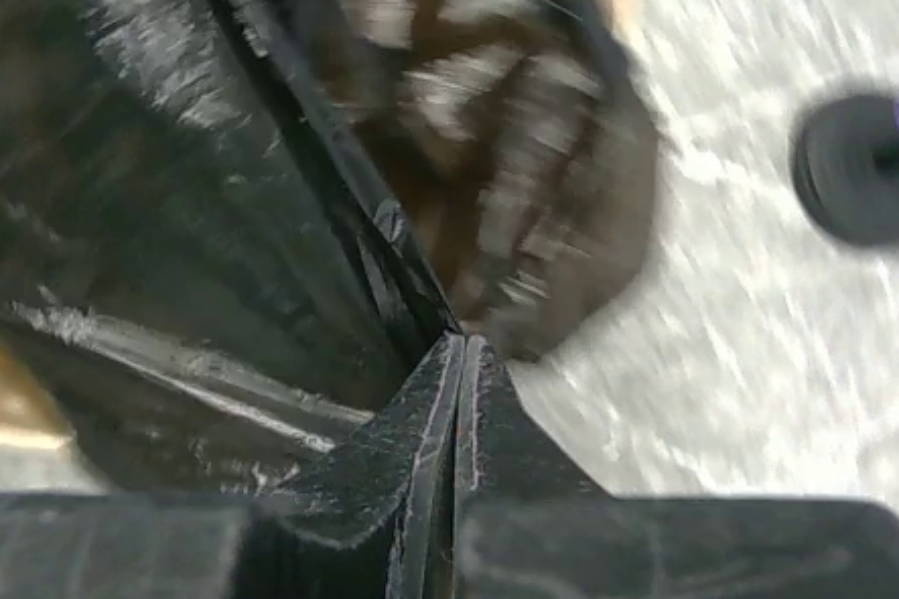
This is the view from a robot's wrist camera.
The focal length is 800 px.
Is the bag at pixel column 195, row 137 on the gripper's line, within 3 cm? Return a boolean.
False
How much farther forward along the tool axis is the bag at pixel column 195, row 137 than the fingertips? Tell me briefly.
Roughly 4.9 cm ahead of the tips.
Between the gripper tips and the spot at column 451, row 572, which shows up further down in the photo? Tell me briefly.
The spot at column 451, row 572 is further down in the photo.
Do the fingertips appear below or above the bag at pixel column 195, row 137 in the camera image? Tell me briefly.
The fingertips appear below the bag at pixel column 195, row 137 in the camera image.
